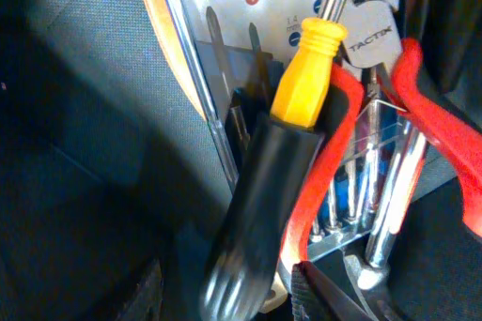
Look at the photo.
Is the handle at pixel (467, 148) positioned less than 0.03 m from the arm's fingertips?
no
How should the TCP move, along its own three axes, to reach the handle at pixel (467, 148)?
0.066 m right; 0.041 m up; 0.006 m forward
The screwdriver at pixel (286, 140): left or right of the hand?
right
